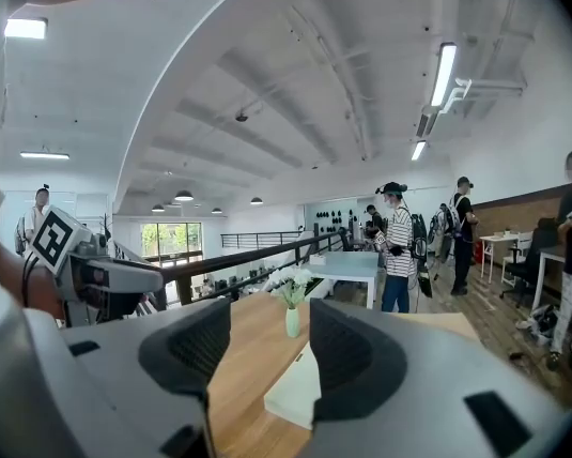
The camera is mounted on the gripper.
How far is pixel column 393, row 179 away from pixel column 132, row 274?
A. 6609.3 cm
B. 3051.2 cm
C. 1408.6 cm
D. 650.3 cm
D
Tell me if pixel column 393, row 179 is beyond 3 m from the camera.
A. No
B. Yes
B
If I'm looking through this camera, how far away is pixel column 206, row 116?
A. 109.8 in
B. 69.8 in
A
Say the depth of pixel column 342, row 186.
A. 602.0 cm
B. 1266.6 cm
A
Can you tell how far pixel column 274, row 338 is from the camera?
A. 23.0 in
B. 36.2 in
A
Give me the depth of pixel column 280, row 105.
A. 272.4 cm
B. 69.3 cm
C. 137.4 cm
A
